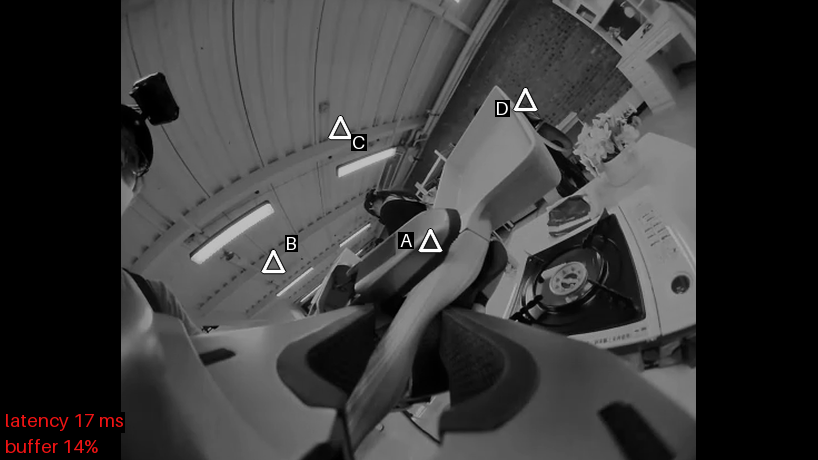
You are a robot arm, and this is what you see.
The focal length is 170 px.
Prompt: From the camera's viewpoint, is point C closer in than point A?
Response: No

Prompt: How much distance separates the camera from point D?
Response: 2.02 meters from the camera.

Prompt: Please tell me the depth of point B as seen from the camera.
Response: Roughly 2.96 meters.

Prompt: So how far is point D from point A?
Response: About 3.48 meters.

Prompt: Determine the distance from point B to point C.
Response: I'd say 2.95 meters.

